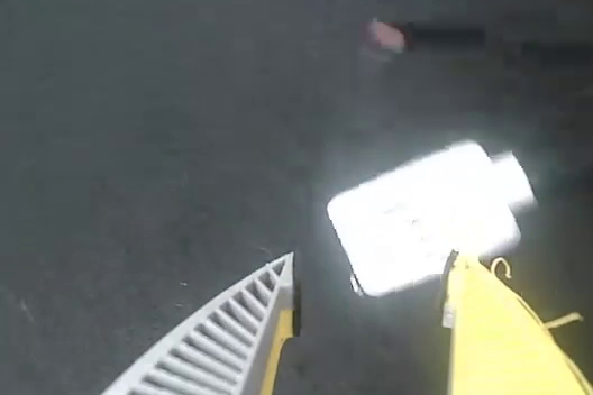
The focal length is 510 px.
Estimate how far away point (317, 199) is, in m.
0.17
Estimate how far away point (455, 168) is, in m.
0.15
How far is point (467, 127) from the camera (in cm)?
15.1
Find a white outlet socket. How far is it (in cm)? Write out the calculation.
Position in the image: (427, 227)
Endpoints: (344, 248), (527, 178)
Size in pixels = √((527 - 344)² + (248 - 178)²) = 196 px
True size ≈ 6.1 cm
Depth = focal length · true size / size in pixels = 510 · 6.1 / 196 = 15.9 cm
